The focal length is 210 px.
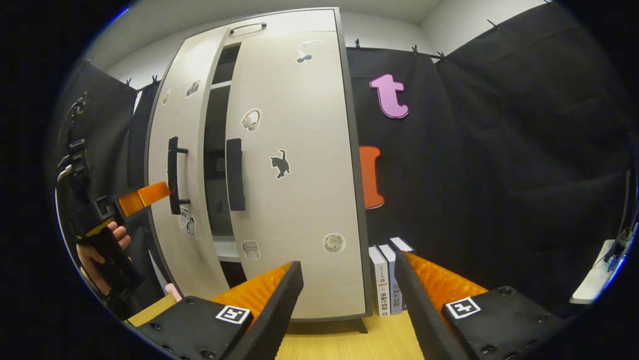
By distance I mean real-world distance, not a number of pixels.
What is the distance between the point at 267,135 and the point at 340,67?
0.245m

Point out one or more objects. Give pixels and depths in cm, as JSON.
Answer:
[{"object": "cabinet", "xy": [265, 162], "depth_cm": 37.7}]

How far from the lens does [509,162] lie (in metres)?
0.577

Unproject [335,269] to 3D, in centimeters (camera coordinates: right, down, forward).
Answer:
(2.8, 21.1, 37.7)

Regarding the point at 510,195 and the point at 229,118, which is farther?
the point at 510,195

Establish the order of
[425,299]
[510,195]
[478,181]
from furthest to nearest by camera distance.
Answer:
[478,181], [510,195], [425,299]

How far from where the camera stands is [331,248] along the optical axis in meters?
0.377

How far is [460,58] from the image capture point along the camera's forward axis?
68.9cm

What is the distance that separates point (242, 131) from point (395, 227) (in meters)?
0.805

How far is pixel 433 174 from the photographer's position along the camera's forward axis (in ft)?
2.800

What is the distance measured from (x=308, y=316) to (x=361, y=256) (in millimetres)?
234

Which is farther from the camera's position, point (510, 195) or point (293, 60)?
point (510, 195)

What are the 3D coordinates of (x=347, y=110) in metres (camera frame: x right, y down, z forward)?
(0.057, -0.163, 0.390)

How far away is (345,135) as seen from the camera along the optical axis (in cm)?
38.6

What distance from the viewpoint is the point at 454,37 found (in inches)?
36.61

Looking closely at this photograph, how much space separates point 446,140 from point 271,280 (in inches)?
40.58

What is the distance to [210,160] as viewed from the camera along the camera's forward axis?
2.309 feet

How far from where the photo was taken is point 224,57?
18.03 inches
